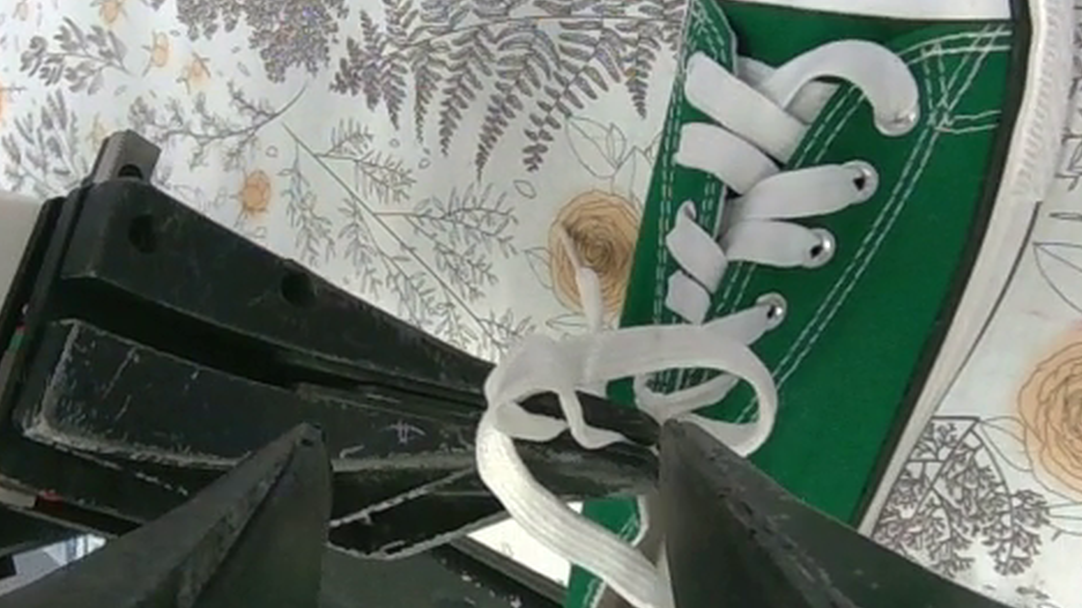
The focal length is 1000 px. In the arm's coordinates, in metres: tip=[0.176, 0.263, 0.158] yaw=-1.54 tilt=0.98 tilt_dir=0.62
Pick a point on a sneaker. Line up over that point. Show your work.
Sneaker: at (865, 121)
Where the gripper would land: (803, 359)
Offset right in the picture ≈ 0.014 m
Offset up in the picture ≈ 0.055 m
Picture right, in the arm's axes = (cos(yaw), sin(yaw)) = (cos(-1.54), sin(-1.54)) = (0.031, -1.000)
Picture up, in the arm's axes = (-sin(yaw), cos(yaw)) = (1.000, 0.031)
Move = offset right × picture right + offset up × picture up = 0.014 × (0.031, -1.000) + 0.055 × (1.000, 0.031) = (0.055, -0.012) m
Target = tip + move = (0.176, 0.263) + (0.055, -0.012) = (0.231, 0.251) m
Distance to move = √(0.055² + (-0.012)²) = 0.056 m
Lined up before the move (within 0.02 m)? 0.056 ≥ 0.02, so no
